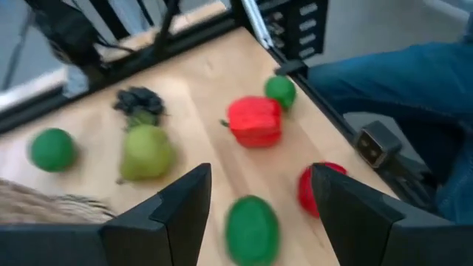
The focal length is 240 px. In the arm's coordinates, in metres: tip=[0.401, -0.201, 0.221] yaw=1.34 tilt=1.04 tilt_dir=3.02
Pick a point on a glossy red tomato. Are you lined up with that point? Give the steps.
Glossy red tomato: at (306, 198)
Spot straight below the gripper: below the picture
Gap right in the picture ≈ 0.036 m
Gap up in the picture ≈ 0.063 m
Picture right, in the arm's axes = (cos(yaw), sin(yaw)) = (cos(1.34), sin(1.34)) = (0.229, 0.973)
Picture up, in the arm's axes = (-sin(yaw), cos(yaw)) = (-0.973, 0.229)
Move = gap right × picture right + gap up × picture up = 0.036 × (0.229, 0.973) + 0.063 × (-0.973, 0.229) = (-0.053, 0.049) m
New position = tip + move = (0.401, -0.201) + (-0.053, 0.049) = (0.348, -0.152) m
Length of the move = √((-0.053)² + 0.049²) = 0.072 m
Lined up (within 0.02 m)? 0.072 ≥ 0.02, so no
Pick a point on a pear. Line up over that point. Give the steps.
Pear: at (148, 150)
Spot straight below the gripper: below the picture
Gap right in the picture ≈ -0.173 m
Gap up in the picture ≈ 0.146 m
Picture right, in the arm's axes = (cos(yaw), sin(yaw)) = (cos(1.34), sin(1.34)) = (0.229, 0.973)
Picture up, in the arm's axes = (-sin(yaw), cos(yaw)) = (-0.973, 0.229)
Move = gap right × picture right + gap up × picture up = -0.173 × (0.229, 0.973) + 0.146 × (-0.973, 0.229) = (-0.182, -0.135) m
New position = tip + move = (0.401, -0.201) + (-0.182, -0.135) = (0.219, -0.336) m
Length of the move = √((-0.182)² + (-0.135)²) = 0.227 m
Lined up before moving (within 0.02 m)? 0.227 ≥ 0.02, so no
